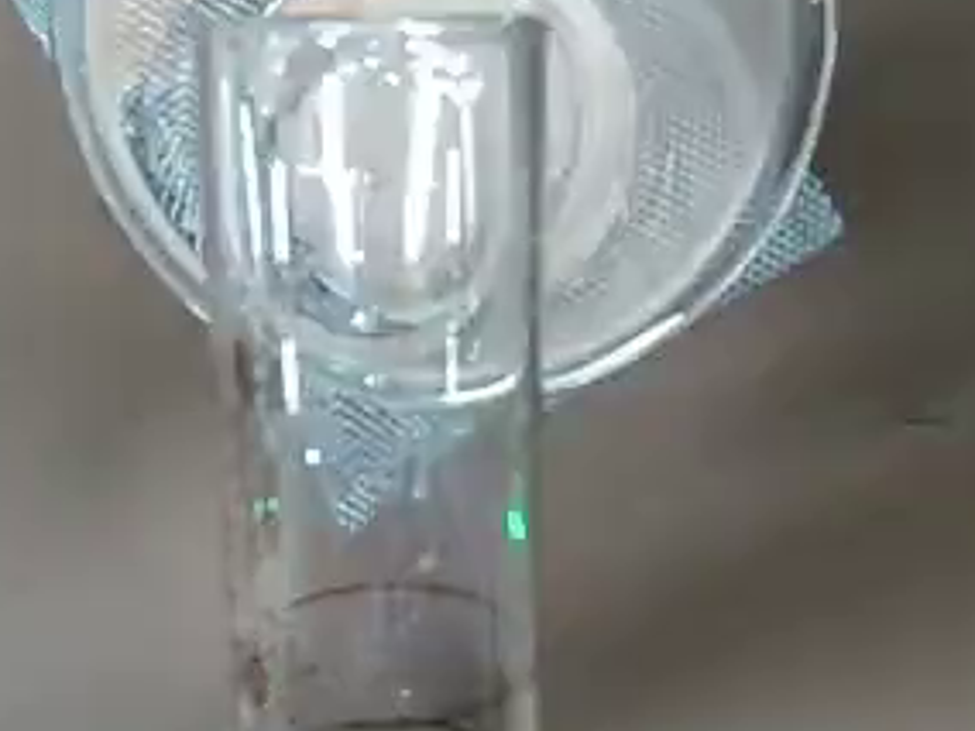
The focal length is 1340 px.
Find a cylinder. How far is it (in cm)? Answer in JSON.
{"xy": [372, 145], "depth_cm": 11.8}
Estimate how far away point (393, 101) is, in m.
0.117
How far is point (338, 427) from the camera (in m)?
0.124
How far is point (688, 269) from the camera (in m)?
0.282
